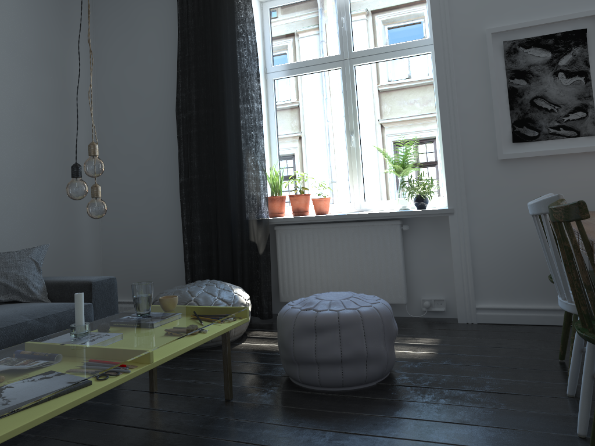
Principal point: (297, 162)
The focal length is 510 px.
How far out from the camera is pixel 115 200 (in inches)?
184

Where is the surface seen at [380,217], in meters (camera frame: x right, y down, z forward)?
(0.60, 0.40, 3.68)

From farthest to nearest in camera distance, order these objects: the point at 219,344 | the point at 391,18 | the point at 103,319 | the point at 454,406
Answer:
the point at 103,319, the point at 391,18, the point at 219,344, the point at 454,406

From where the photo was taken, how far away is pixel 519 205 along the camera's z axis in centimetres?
336

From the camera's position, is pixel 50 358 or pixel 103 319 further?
pixel 103 319

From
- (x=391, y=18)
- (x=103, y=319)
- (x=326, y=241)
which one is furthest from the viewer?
(x=103, y=319)

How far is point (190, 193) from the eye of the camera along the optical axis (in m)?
4.16

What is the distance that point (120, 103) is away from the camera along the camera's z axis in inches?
185

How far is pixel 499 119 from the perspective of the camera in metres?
3.40

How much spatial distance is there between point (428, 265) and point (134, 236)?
2.56 metres

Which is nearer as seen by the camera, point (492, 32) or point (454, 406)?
point (454, 406)

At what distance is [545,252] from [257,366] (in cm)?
161

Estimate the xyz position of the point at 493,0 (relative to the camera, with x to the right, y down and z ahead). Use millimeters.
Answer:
(1336, -1102, 3484)

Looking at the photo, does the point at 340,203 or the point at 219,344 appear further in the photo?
the point at 340,203

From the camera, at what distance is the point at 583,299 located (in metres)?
1.48

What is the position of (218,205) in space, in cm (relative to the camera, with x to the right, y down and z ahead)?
(-63, 35, 407)

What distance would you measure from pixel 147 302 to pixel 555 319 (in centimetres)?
249

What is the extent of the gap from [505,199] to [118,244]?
329cm

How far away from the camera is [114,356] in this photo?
858 centimetres

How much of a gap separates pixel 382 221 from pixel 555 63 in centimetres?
156

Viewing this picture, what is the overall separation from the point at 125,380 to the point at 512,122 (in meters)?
2.82

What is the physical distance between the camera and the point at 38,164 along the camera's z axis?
4.17m

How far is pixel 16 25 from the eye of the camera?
4.10 meters
